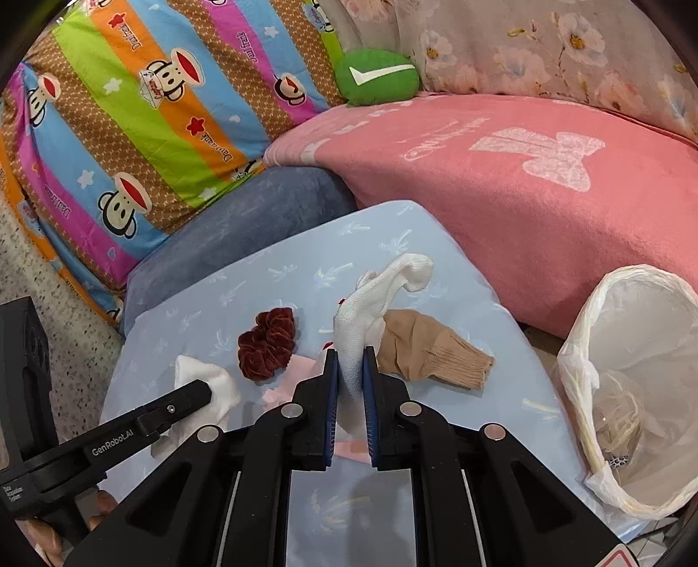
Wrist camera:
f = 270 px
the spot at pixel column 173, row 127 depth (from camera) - 63.9 centimeters
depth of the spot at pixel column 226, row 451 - 6.1 centimeters
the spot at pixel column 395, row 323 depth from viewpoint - 22.9 centimeters
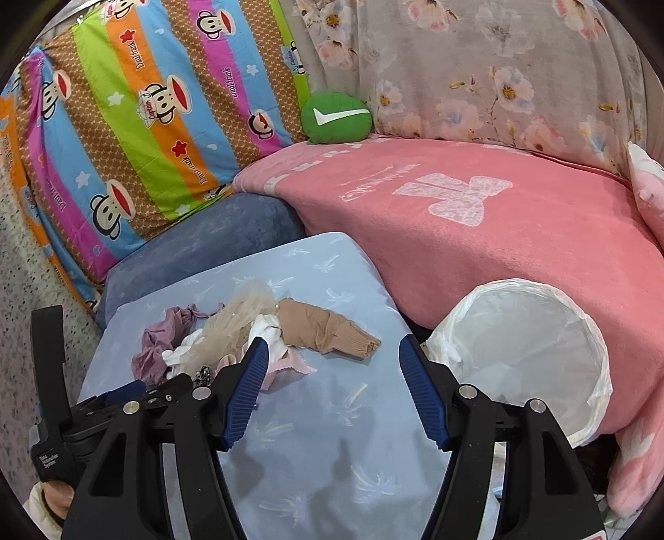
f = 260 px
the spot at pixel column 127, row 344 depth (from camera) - 40.1 centimeters
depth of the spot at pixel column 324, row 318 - 33.1 centimeters
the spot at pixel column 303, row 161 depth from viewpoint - 91.7 centimeters
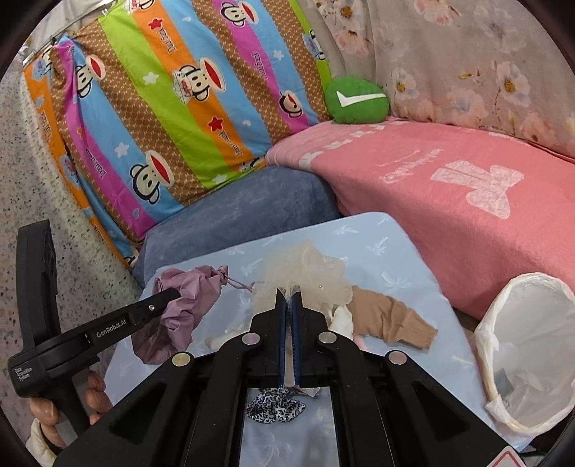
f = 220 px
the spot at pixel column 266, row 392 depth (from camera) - 22.4 centimeters
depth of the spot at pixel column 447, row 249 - 37.3 centimeters
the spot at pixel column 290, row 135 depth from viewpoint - 104.5 centimeters
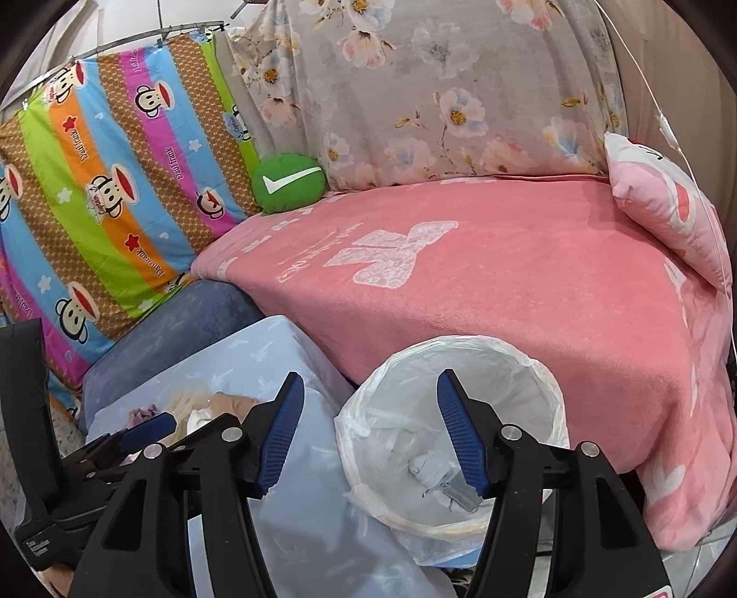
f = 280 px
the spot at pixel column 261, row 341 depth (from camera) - 52.1 centimeters
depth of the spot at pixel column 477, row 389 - 38.4 centimeters
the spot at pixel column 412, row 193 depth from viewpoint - 86.9 centimeters
